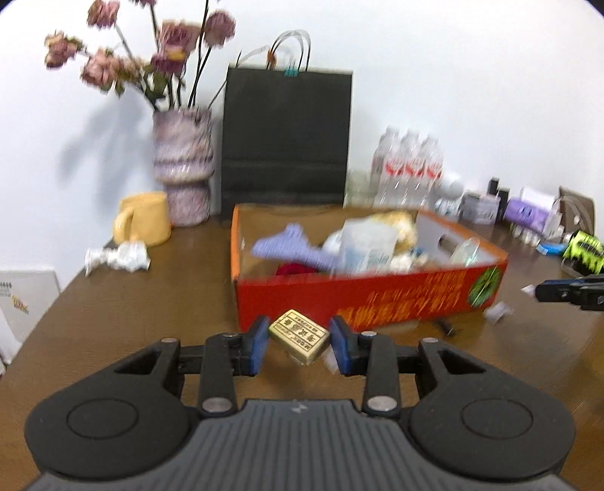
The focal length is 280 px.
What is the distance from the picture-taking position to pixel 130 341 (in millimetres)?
239

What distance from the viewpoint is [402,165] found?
0.647 meters

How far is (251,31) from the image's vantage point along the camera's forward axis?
503mm

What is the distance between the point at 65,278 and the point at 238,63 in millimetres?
784

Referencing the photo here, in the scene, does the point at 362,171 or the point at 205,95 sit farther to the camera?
the point at 362,171

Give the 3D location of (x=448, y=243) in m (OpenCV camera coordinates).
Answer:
(0.240, -0.016, 0.413)

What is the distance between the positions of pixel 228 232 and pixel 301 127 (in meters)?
0.251

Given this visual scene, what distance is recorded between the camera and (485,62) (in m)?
0.598

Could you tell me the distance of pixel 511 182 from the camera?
2.595ft

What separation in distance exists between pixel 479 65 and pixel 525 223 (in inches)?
20.17

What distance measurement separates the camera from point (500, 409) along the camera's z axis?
0.155 ft

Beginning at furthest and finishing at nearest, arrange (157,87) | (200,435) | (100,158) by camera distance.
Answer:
(100,158), (157,87), (200,435)

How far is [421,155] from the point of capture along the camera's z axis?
65.9 centimetres

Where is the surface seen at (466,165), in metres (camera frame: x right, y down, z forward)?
(0.517, -0.271, 0.738)

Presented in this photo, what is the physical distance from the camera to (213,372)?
7.3 centimetres

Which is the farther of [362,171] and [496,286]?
[362,171]

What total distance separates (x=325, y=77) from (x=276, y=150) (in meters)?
0.182

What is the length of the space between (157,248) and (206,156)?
208 mm

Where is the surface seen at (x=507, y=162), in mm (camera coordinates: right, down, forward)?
(729, -317, 757)

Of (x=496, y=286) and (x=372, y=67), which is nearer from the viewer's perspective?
(x=496, y=286)

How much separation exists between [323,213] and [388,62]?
1.595 feet

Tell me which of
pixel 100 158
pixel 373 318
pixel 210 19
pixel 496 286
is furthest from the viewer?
pixel 100 158

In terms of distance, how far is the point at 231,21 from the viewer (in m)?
0.360
